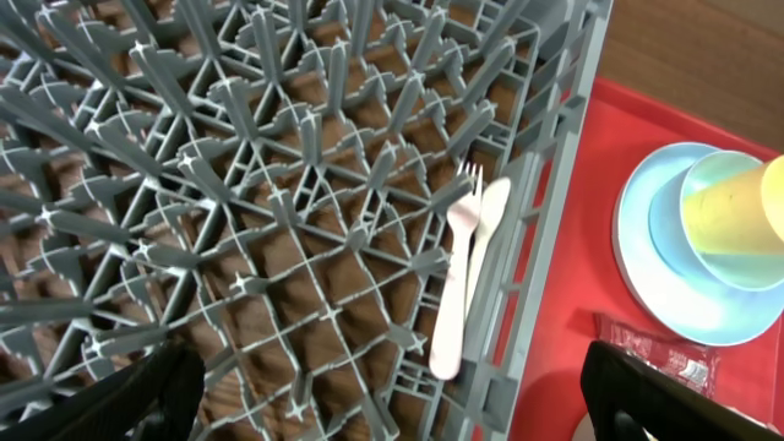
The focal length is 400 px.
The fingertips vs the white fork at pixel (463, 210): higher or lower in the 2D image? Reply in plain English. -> In the 2D image, the fingertips appear lower than the white fork at pixel (463, 210).
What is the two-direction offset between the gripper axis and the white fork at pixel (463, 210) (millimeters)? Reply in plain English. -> Move the gripper 55 millimeters right and 54 millimeters down.
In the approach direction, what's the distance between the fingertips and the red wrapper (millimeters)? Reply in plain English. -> About 183 millimeters along the axis.
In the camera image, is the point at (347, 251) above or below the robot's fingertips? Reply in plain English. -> In the camera image, the point at (347, 251) is above the robot's fingertips.
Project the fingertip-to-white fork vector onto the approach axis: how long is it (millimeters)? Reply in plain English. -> About 207 millimeters, forward only.
